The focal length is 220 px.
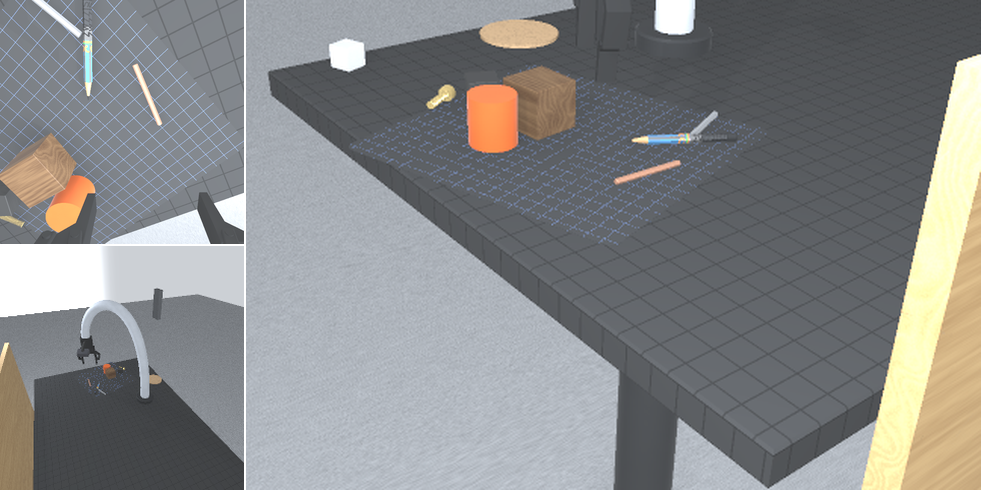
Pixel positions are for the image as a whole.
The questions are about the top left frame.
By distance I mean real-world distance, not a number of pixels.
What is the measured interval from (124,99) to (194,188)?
145mm

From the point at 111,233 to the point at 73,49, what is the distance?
0.247m

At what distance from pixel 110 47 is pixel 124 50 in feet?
0.046

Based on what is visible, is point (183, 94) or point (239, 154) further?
point (239, 154)

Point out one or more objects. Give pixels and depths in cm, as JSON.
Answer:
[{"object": "pencil", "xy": [87, 44], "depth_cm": 20.8}, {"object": "cube", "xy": [39, 171], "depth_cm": 21.7}, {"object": "bolt", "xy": [10, 219], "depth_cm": 29.6}, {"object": "cylinder", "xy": [68, 203], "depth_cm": 23.1}]

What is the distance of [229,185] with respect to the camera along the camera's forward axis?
0.880 feet

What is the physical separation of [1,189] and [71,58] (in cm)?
17.3

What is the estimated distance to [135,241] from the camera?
4.336ft

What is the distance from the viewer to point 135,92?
231 mm

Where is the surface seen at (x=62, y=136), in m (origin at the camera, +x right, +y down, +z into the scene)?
(-0.068, 0.016, 0.255)

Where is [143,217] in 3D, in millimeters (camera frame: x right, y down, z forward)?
(29, 129, 296)

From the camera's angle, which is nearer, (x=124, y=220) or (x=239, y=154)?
(x=239, y=154)

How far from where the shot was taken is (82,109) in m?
0.241

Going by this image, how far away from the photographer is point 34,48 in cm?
22.0

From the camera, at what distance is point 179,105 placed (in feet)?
0.764

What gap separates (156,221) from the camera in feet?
0.974

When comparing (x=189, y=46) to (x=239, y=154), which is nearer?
(x=189, y=46)

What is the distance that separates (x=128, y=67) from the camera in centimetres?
22.1
